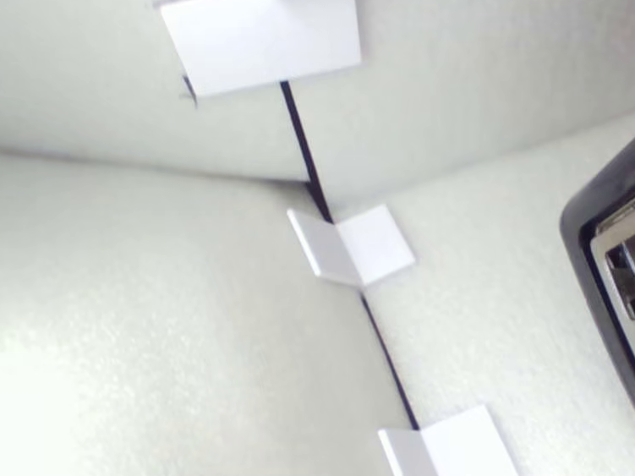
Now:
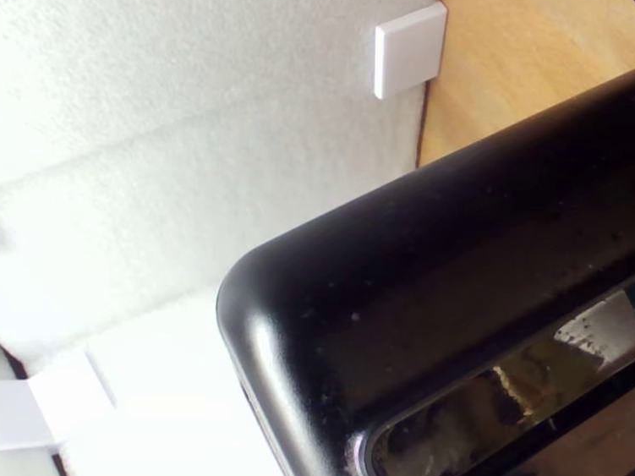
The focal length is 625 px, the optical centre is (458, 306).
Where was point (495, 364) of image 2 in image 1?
out of view
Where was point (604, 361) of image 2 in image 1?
out of view
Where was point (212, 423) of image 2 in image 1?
[510, 288]
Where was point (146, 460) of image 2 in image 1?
[447, 313]
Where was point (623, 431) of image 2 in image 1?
out of view
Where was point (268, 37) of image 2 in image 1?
out of view
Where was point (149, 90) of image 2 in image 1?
out of view
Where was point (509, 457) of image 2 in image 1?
out of view
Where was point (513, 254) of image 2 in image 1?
out of view
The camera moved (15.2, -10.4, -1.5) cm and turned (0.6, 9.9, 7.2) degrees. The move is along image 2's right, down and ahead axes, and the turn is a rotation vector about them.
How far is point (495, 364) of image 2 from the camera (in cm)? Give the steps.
In image 1: out of view, so can't triangulate
Depth by eye ≈ 18.8 cm
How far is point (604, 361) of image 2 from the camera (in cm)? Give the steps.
In image 1: out of view, so can't triangulate
Depth by eye ≈ 19.7 cm
